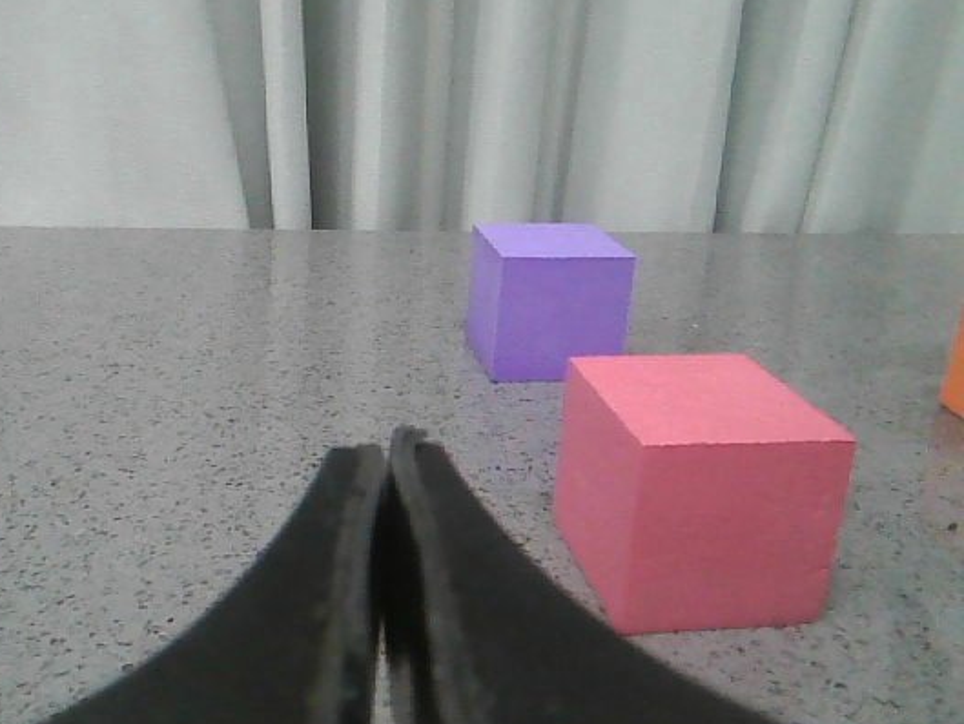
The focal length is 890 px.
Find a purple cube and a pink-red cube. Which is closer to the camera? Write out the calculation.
Purple cube: pixel (549, 281), depth ≈ 39.2 cm
Pink-red cube: pixel (702, 486), depth ≈ 23.5 cm
Compare the depths: 23.5 < 39.2
Closer to the camera: pink-red cube
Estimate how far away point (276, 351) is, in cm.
43.2
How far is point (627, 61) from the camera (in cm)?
64.9
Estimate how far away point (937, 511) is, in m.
0.315
